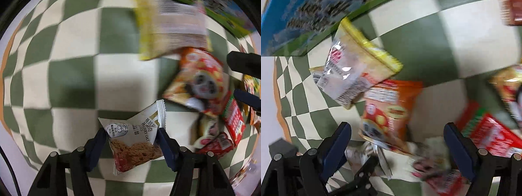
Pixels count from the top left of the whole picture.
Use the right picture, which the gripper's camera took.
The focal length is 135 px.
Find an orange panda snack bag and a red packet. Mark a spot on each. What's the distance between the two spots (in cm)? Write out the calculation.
Orange panda snack bag: at (389, 115), depth ≈ 14.4 cm
Red packet: at (500, 140), depth ≈ 11.0 cm
Offset across the image ≈ 12.9 cm
Depth offset = 14.4 - 11.0 = 3.4 cm
Distance = √(offset across the image² + depth offset²) = √(12.9² + 3.4²) = 13.3 cm
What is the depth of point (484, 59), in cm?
10.6
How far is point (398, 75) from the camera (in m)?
0.148
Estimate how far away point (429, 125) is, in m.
0.147
